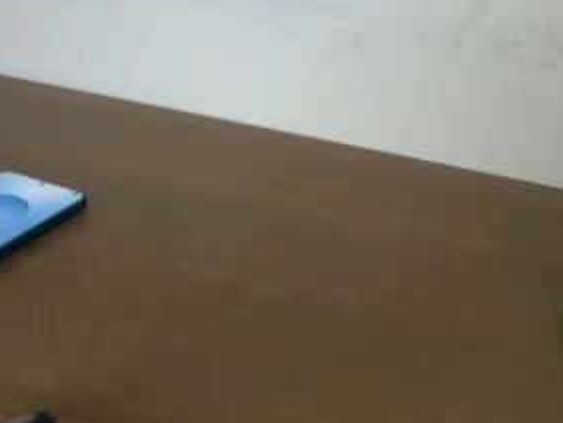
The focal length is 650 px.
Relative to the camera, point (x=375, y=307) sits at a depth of 16.2 in.
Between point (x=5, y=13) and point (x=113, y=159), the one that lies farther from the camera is point (x=5, y=13).
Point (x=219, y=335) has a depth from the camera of 14.9 in.
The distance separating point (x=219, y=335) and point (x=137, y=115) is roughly 12.9 in.
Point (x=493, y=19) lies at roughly 21.4 in from the camera.
